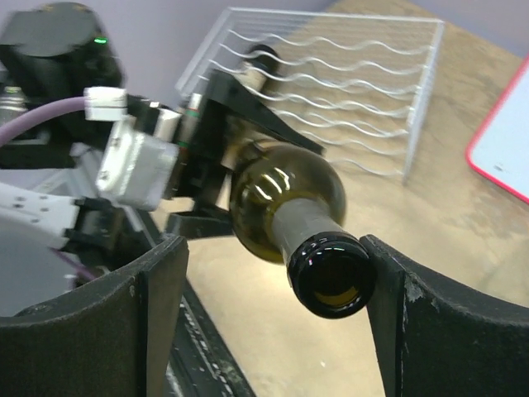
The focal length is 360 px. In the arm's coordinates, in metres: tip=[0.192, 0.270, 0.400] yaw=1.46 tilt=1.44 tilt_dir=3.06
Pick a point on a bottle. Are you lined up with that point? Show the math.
Bottle: at (288, 206)
Where the gripper would land, going straight down: (342, 363)
Error right in the picture ≈ 0.003 m
Error up in the picture ≈ 0.029 m
Picture right, in the arm's axes = (cos(yaw), sin(yaw)) = (cos(1.46), sin(1.46)) = (0.111, 0.994)
Picture up, in the arm's axes = (-sin(yaw), cos(yaw)) = (-0.994, 0.111)
Move = error right × picture right + error up × picture up = 0.003 × (0.111, 0.994) + 0.029 × (-0.994, 0.111) = (-0.028, 0.006) m
New position = tip + move = (0.192, 0.270) + (-0.028, 0.006) = (0.164, 0.276) m
Length of the move = √((-0.028)² + 0.006²) = 0.029 m
Lined up (within 0.02 m)? 0.029 ≥ 0.02, so no
